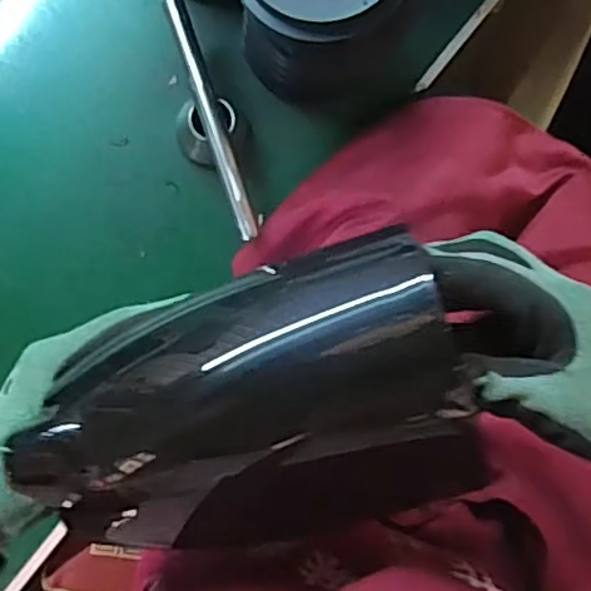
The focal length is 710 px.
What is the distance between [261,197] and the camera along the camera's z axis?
0.628 meters

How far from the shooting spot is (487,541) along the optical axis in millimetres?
484

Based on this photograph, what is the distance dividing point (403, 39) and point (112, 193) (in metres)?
0.297

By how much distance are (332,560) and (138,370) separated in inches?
5.40

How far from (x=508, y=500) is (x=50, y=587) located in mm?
399

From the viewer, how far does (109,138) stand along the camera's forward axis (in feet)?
2.024

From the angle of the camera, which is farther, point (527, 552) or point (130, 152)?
point (130, 152)

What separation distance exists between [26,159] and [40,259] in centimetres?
8.8

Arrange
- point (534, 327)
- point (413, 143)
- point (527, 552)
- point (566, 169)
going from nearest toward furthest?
point (534, 327)
point (527, 552)
point (413, 143)
point (566, 169)

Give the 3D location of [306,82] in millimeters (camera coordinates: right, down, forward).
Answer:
(9, -187, 605)

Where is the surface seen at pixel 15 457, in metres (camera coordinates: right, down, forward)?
(-0.115, 0.066, 0.304)

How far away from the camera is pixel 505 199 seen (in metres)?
0.570

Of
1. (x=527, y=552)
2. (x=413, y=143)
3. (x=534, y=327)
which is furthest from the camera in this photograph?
(x=413, y=143)

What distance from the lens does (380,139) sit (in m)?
0.550

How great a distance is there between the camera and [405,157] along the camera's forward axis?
0.536m

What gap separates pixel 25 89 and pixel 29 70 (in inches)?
0.69

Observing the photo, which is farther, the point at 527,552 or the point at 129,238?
the point at 129,238

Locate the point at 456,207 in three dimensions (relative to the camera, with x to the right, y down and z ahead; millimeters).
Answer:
(126, -70, 546)

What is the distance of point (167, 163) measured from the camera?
62.5 cm

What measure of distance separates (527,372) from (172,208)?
39.1 centimetres

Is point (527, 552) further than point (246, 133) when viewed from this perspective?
No

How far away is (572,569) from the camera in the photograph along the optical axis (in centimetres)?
49.5

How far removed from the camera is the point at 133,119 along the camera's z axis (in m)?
0.619
